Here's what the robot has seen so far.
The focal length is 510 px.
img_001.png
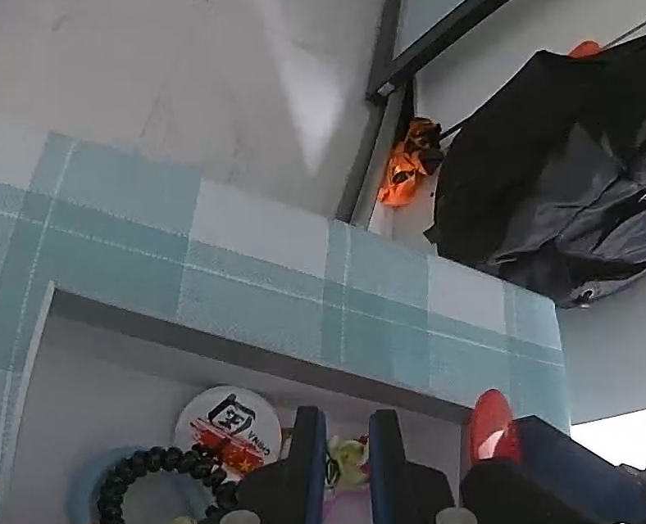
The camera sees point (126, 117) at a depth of 715 mm.
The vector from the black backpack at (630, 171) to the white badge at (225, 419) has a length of 383 mm.
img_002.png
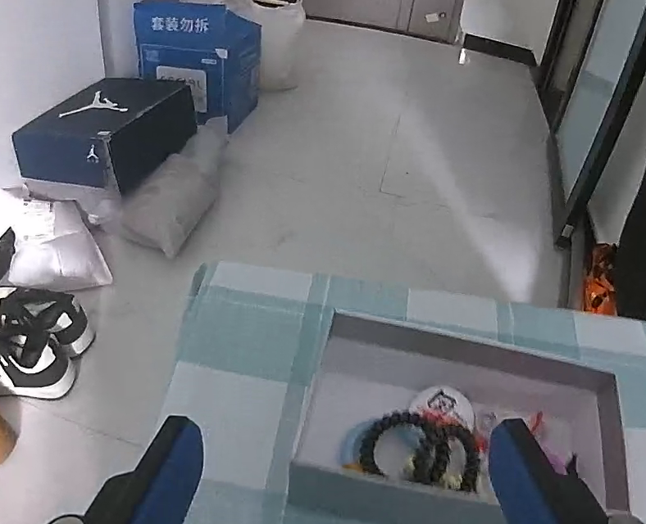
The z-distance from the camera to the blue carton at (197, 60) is 1211 mm.
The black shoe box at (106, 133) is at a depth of 834 mm.
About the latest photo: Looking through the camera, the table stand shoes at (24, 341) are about 711 mm away.
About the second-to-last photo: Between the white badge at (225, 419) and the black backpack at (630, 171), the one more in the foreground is the white badge.
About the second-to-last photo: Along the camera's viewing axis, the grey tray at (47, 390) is 154 mm out.
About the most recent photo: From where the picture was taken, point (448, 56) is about 2068 mm away.
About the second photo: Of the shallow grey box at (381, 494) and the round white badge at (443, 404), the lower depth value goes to the shallow grey box.
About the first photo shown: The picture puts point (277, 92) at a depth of 920 mm.
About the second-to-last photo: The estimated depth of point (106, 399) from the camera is 165 mm.
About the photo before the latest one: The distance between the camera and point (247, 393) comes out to 185 mm.
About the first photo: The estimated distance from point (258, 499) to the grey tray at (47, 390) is 109 mm.
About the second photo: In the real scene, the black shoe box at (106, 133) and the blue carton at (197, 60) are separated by 481 mm, point to point.
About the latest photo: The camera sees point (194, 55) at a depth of 1204 mm.
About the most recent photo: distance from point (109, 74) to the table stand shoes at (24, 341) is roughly 781 mm
